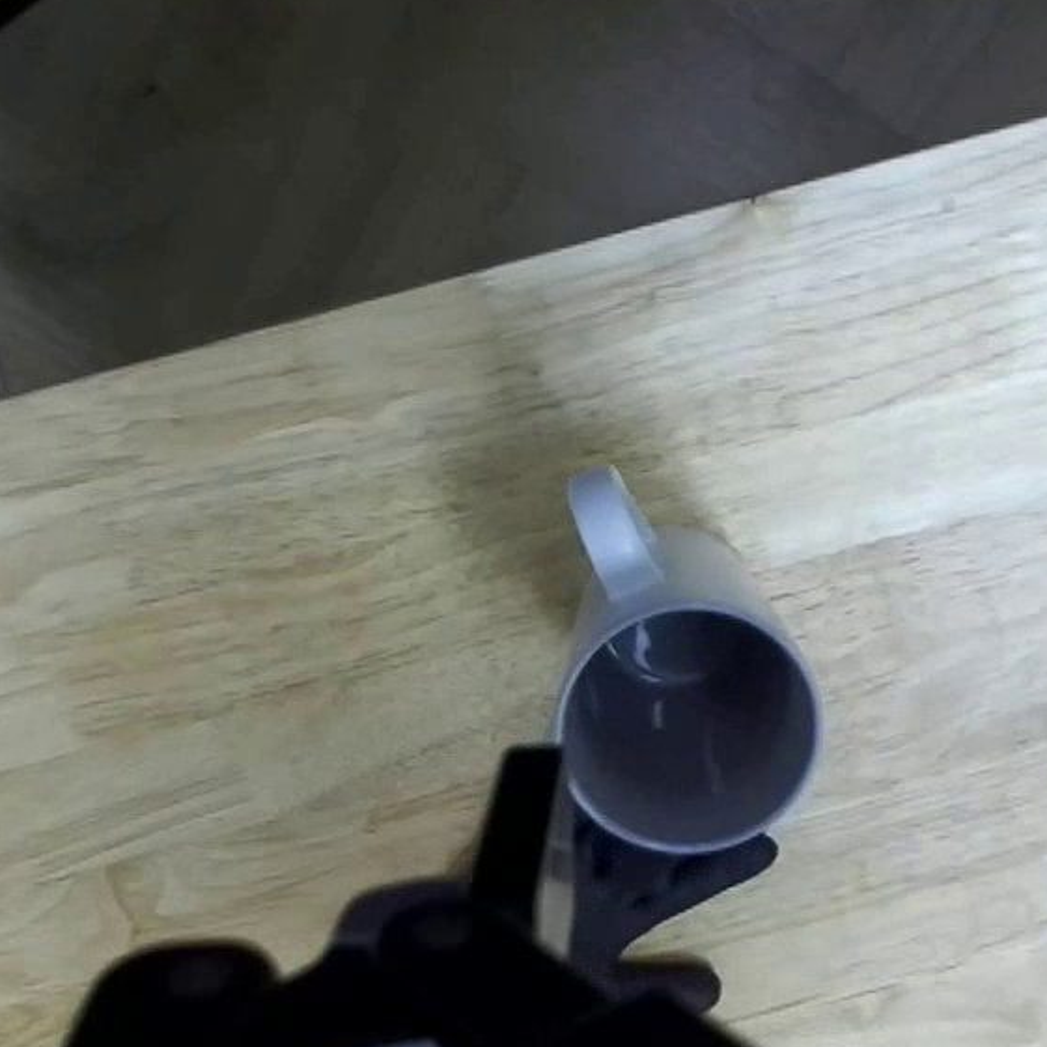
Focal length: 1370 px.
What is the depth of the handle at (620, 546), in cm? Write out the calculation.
Actual size ≈ 4.2 cm
Edge pixels: (591, 467), (637, 591)
Apparent size = sqrt((637 - 591)^2 + (591 - 467)^2) = 132 px
Depth = focal length * actual size / apparent size = 1370 * 4.2 / 132 = 43.6 cm
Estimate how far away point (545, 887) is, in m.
0.13
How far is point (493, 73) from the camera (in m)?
1.11
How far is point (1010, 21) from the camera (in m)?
1.12
